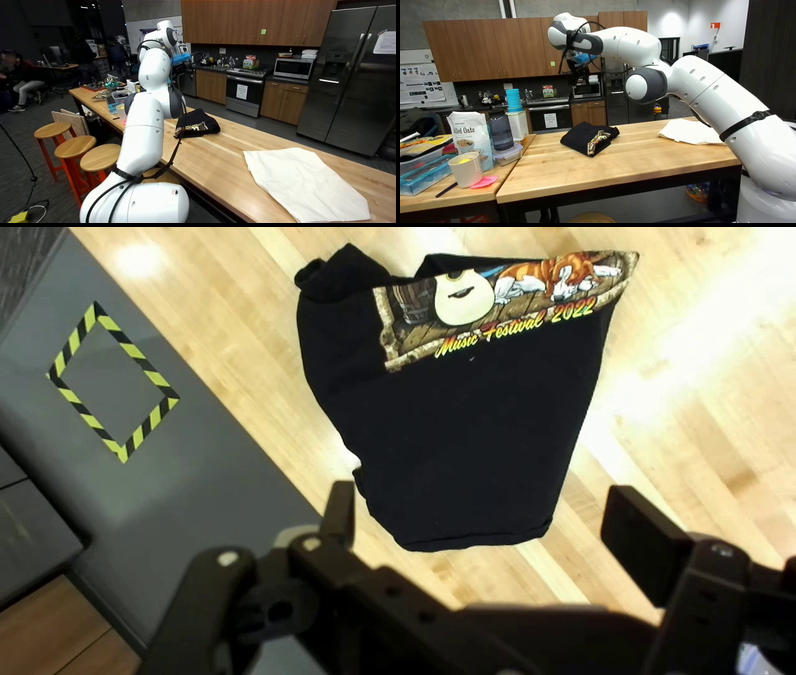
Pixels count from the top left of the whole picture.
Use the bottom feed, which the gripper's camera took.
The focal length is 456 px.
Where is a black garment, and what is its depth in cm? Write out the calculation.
Location: (472, 433)
Endpoints: (459, 550), (466, 255)
Size in the image = sqrt((466 - 459)**2 + (550 - 255)**2) = 295 px
Actual size ~ 31.4 cm
Distance from the camera = focal length * actual size / size in the image = 456 * 31.4 / 295 = 48.5 cm
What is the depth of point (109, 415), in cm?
177.5
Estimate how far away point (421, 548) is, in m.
0.544
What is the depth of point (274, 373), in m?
0.535
